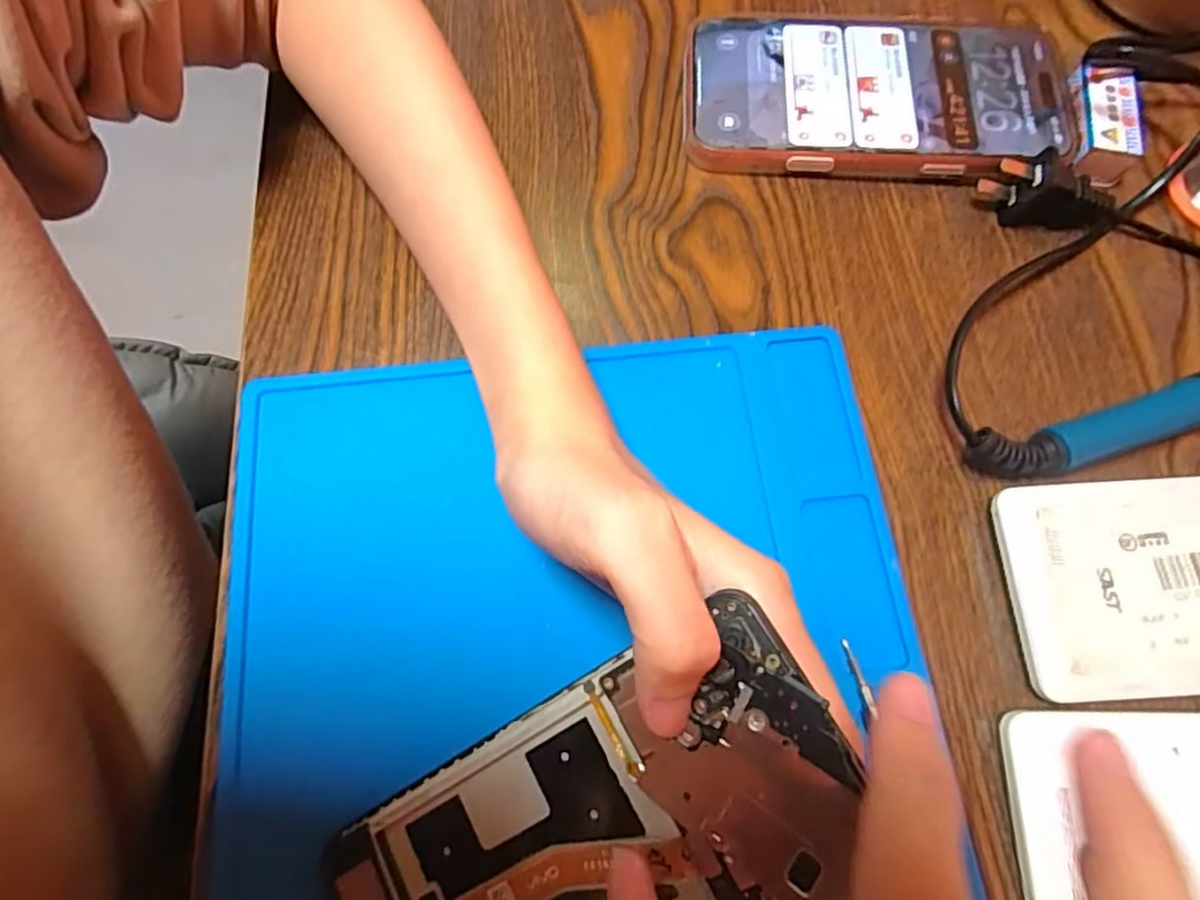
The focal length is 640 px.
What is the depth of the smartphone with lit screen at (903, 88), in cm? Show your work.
Edge pixels: (686, 96), (1072, 108)
Real size: about 17.2 cm
Apparent size = sqrt((1072 - 686)^2 + (108 - 96)^2) = 386 px
Depth = focal length * real size / apparent size = 640 * 17.2 / 386 = 28.5 cm
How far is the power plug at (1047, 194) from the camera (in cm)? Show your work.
Edge pixels: (980, 200), (1114, 200)
Real size: about 5.5 cm
Apparent size = 1114 - 980 = 134 px
Depth = focal length * real size / apparent size = 640 * 5.5 / 134 = 26.3 cm
